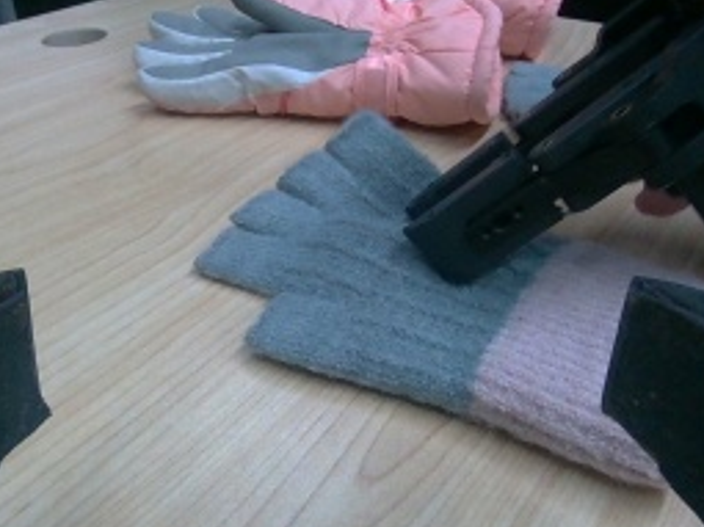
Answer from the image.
Looking at this photo, what's the depth of the spot at <390, 172>?
Answer: around 230 millimeters
430 millimeters: is the spot at <658, 274> farther than that from the camera?
Answer: no
Need depth of the spot at <506, 139> from the camera.
Answer: around 196 millimeters
As seen in the photo, which lies farther from the camera: the spot at <117, 95> or the spot at <421, 166>?
Answer: the spot at <117, 95>
Tell me: the spot at <501, 166> or the spot at <340, 136>, which is nearer the camera?
Answer: the spot at <501, 166>
Find the distance between the spot at <501, 166> and the spot at <658, 274>.
Answer: around 83 millimeters
Estimate the distance that separates the spot at <340, 136> and the spot at <421, 166>.
Answer: around 33 millimeters
